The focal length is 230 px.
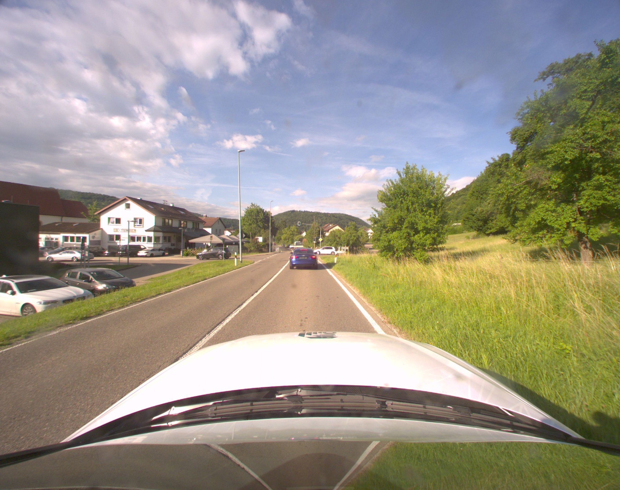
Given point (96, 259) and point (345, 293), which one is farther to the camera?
point (96, 259)

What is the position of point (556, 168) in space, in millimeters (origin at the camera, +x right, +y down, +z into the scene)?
(11213, -3455, 10755)

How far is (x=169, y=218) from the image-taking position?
44811 mm

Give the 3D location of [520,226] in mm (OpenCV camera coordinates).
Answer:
(11487, -964, 12941)

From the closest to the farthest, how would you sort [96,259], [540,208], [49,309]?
1. [49,309]
2. [540,208]
3. [96,259]

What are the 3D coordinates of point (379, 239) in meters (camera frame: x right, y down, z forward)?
(4.61, -0.32, 16.46)

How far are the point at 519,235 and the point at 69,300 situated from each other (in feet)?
68.8

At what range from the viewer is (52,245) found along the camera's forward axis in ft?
132

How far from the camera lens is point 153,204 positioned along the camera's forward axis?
153 ft

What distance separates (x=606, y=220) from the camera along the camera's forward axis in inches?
372

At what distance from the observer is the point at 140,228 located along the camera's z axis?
41.1m

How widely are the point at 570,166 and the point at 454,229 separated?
7831 centimetres

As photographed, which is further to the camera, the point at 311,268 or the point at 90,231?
the point at 90,231

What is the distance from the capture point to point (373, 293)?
6735 millimetres

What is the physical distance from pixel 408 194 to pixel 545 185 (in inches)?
246

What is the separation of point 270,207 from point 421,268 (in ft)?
124

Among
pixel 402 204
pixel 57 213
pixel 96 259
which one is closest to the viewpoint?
pixel 402 204

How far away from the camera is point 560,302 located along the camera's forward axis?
203 inches

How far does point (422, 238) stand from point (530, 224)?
15.0 ft

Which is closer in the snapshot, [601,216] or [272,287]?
[272,287]

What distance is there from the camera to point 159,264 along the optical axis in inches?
1004

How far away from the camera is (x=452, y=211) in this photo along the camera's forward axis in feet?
43.9

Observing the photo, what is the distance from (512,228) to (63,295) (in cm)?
2068
